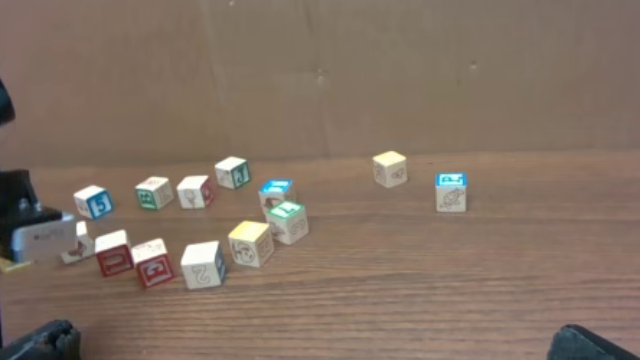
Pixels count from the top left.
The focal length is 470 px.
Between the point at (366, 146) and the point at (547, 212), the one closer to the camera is the point at (547, 212).
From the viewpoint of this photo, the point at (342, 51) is 59 cm away.
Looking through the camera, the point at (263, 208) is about 51 cm away.
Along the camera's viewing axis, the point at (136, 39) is 66 cm out.
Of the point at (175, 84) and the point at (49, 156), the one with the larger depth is the point at (49, 156).
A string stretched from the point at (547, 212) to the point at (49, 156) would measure 78 cm.
